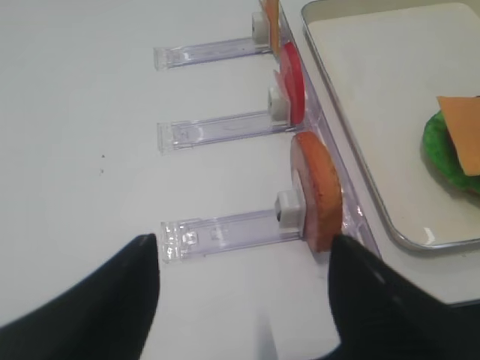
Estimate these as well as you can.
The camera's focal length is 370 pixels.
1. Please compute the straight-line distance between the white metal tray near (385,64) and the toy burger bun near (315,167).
266 millimeters
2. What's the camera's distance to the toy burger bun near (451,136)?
326 millimeters
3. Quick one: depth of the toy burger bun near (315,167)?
258 millimeters
